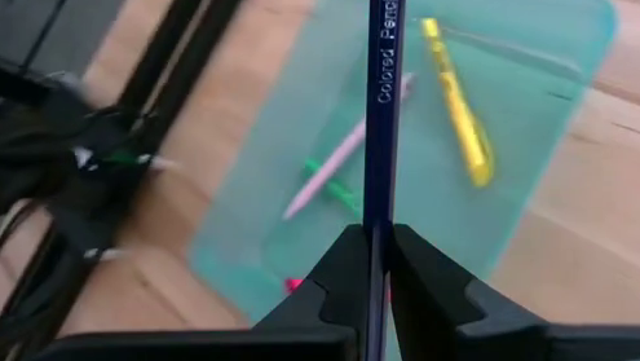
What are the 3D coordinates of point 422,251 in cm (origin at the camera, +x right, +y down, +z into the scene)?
(2.2, 1.5, 8.7)

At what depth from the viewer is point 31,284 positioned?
18.38 inches

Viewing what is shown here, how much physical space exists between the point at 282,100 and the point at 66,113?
0.924 ft

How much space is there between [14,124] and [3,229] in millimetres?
263

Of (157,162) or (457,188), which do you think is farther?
(157,162)

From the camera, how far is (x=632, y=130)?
0.250 m

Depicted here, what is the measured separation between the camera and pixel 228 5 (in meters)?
0.429

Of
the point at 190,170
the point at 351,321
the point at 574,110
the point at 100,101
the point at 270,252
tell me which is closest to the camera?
the point at 351,321

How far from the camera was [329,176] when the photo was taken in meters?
0.334

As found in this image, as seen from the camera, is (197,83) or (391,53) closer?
(391,53)

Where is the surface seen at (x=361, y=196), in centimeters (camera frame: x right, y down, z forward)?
(3.2, 1.2, 32.0)

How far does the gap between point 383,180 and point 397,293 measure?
2.6 cm

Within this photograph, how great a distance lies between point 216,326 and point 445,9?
1.068 ft

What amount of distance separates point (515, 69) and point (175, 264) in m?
0.337

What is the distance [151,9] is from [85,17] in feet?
6.446

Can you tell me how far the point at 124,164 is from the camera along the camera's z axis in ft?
1.378

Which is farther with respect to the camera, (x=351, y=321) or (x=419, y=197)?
(x=419, y=197)

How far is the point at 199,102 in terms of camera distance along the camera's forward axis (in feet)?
1.408

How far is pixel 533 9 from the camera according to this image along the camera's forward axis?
0.295 meters

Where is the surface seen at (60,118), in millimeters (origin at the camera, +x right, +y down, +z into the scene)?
(-297, -71, 491)

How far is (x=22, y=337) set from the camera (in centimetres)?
42.9

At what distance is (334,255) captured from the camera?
8.5cm

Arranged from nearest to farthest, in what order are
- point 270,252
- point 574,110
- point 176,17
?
point 574,110 < point 270,252 < point 176,17
